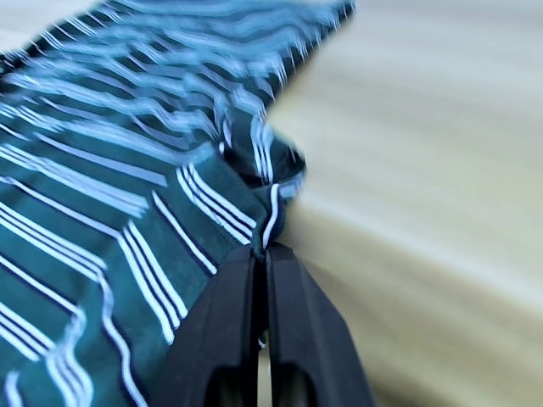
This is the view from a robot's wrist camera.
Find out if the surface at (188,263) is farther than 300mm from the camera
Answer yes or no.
No.

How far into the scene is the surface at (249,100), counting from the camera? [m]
Approx. 0.179m.

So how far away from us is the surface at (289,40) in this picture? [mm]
Approx. 210mm.

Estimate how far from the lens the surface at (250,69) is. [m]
Approx. 0.200m.

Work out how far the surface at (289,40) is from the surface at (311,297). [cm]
Approx. 21.9cm.

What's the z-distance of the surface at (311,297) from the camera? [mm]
Approx. 68mm.

